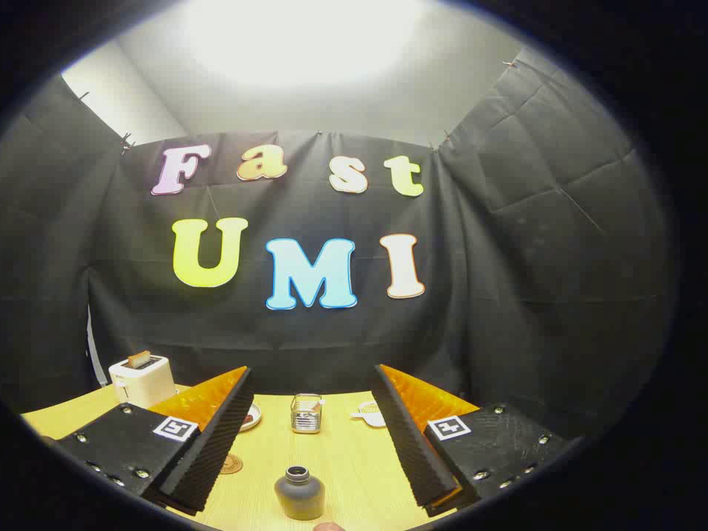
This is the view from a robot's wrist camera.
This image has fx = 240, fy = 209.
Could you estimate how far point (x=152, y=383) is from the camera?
~0.408 m.
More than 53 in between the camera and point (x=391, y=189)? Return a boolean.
False
